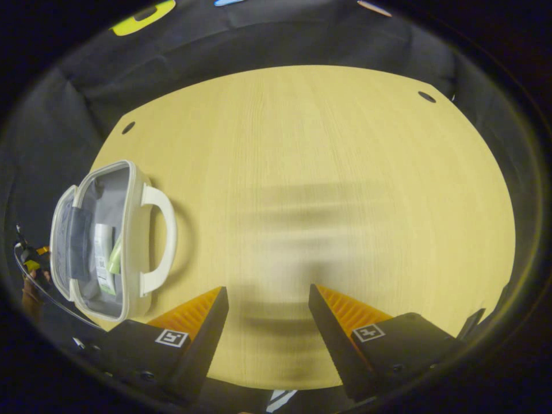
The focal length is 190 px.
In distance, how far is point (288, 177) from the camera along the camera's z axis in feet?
0.77

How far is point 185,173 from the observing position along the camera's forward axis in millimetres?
265

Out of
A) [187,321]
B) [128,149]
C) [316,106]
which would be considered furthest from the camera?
[128,149]

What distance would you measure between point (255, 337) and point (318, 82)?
1.697 ft

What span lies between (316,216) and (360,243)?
0.06m

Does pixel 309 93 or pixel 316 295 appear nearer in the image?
pixel 316 295

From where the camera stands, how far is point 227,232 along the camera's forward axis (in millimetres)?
217

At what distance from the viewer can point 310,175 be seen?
0.23 m

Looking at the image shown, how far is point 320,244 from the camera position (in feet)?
0.65

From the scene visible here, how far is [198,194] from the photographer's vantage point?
245 millimetres

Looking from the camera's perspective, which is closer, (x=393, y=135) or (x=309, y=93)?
(x=393, y=135)

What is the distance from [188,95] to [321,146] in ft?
1.37

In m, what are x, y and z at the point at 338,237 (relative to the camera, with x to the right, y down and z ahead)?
(0.071, 0.039, 0.196)

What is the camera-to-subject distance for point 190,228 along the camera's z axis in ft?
0.74

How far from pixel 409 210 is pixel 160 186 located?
37.3 centimetres

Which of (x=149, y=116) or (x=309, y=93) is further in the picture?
(x=149, y=116)

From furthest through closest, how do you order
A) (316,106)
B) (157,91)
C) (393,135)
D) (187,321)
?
(157,91) > (316,106) > (393,135) > (187,321)

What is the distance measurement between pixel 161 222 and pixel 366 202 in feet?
0.92

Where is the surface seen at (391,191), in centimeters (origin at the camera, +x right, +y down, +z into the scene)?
(15.0, -2.4, 20.6)

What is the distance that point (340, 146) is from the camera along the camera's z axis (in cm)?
24.1

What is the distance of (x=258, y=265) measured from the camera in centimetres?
19.7

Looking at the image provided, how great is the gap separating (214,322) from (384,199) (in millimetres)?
228

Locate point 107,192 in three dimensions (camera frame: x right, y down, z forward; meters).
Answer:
(-0.335, -0.035, 0.254)
